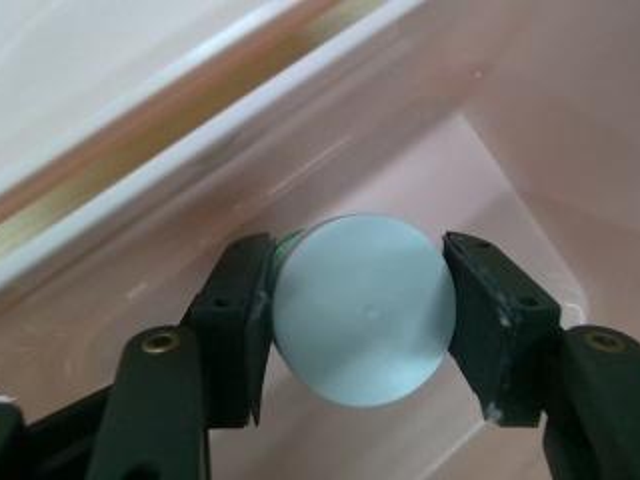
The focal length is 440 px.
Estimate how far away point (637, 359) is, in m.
0.063
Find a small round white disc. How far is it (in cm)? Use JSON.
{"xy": [365, 287], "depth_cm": 7.7}
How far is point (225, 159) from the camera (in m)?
0.183
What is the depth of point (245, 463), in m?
0.183
